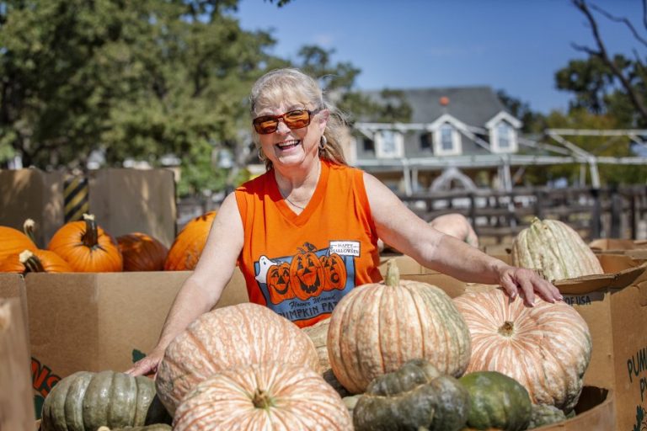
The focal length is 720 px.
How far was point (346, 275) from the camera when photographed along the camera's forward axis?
327 cm

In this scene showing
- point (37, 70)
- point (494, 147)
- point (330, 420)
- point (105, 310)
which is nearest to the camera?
point (330, 420)

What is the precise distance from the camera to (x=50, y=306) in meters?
3.89

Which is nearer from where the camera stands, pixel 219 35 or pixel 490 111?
pixel 219 35

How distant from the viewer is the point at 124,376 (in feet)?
8.32

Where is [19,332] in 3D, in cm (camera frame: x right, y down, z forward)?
(-68, 26, 162)

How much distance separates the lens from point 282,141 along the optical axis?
3268mm

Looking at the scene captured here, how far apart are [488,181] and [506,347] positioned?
160 feet

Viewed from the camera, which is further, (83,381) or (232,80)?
(232,80)

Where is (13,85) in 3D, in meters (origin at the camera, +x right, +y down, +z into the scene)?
(-10.14, -4.26, 23.66)

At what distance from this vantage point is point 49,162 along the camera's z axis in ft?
104

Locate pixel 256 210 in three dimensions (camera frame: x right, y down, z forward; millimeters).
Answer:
(-308, -25, 3320)

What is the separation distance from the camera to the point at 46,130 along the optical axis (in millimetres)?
25562

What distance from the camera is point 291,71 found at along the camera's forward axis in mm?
3322

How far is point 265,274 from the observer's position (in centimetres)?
325

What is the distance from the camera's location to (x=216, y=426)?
185cm

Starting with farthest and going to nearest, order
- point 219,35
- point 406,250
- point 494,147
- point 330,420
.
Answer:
point 494,147, point 219,35, point 406,250, point 330,420

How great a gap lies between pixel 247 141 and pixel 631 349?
3237 centimetres

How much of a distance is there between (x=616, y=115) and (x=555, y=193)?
123 feet

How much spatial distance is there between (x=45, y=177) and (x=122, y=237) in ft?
2.38

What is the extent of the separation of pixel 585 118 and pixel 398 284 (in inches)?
2011

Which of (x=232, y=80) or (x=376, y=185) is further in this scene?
(x=232, y=80)

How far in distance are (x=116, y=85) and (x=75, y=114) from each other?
215 cm
